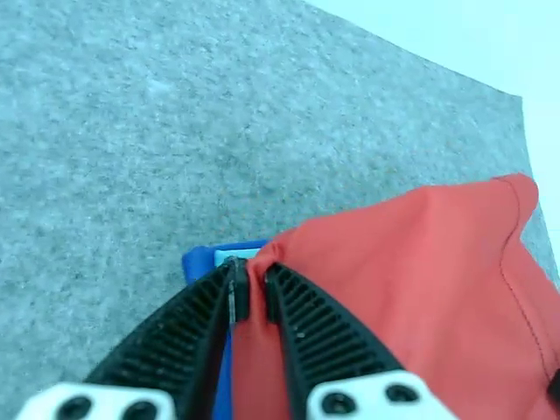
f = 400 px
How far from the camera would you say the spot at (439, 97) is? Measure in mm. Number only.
391
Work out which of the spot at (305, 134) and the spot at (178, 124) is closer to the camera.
spot at (178, 124)
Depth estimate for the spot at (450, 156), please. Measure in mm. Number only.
370
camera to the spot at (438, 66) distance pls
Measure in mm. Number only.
405
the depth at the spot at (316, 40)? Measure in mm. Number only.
320
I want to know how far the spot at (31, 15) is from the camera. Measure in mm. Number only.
210
